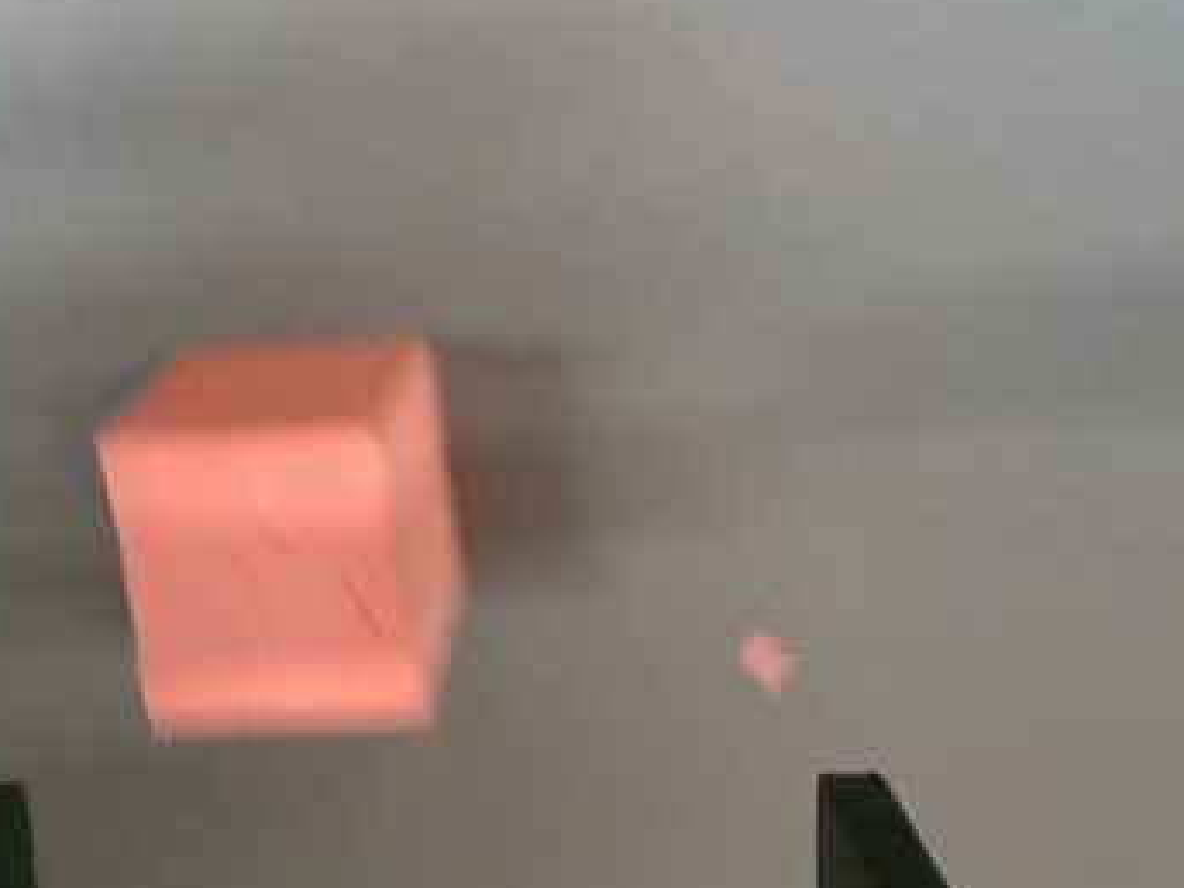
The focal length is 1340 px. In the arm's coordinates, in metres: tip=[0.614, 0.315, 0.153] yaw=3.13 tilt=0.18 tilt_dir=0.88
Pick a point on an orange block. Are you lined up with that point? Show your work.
Orange block: pixel (287, 528)
Going straight down, the gripper lands at: (537, 398)
Gap right in the picture ~ -0.043 m
Gap up in the picture ~ -0.005 m
Picture right, in the arm's axes = (cos(yaw), sin(yaw)) = (cos(3.13), sin(3.13)) = (-1.000, 0.012)
Picture up, in the arm's axes = (-sin(yaw), cos(yaw)) = (-0.012, -1.000)
Move = gap right * picture right + gap up * picture up = -0.043 * (-1.000, 0.012) + (-0.005) * (-0.012, -1.000) = (0.043, 0.004) m
Target = tip + move = (0.614, 0.315) + (0.043, 0.004) = (0.657, 0.319) m
Length of the move = sqrt(0.043**2 + 0.004**2) = 0.043 m
Lined up (within 0.02 m)? 0.043 >= 0.02, so no
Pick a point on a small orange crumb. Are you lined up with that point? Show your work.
Small orange crumb: pixel (765, 662)
Going straight down, the gripper lands at: (537, 398)
Gap right in the picture ~ 0.056 m
Gap up in the picture ~ -0.067 m
Picture right, in the arm's axes = (cos(yaw), sin(yaw)) = (cos(3.13), sin(3.13)) = (-1.000, 0.012)
Picture up, in the arm's axes = (-sin(yaw), cos(yaw)) = (-0.012, -1.000)
Move = gap right * picture right + gap up * picture up = 0.056 * (-1.000, 0.012) + (-0.067) * (-0.012, -1.000) = (-0.055, 0.068) m
Target = tip + move = (0.614, 0.315) + (-0.055, 0.068) = (0.559, 0.383) m
Length of the move = sqrt((-0.055)**2 + 0.068**2) = 0.087 m
Lined up (within 0.02 m)? 0.087 >= 0.02, so no
